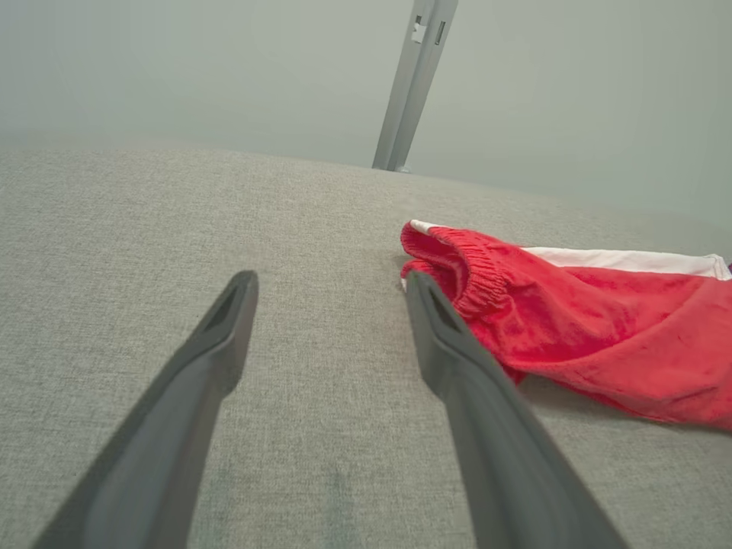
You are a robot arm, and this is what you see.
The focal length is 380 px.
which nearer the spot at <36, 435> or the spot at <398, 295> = spot at <36, 435>
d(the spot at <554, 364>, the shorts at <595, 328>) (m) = 0.033
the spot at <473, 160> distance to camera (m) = 0.753
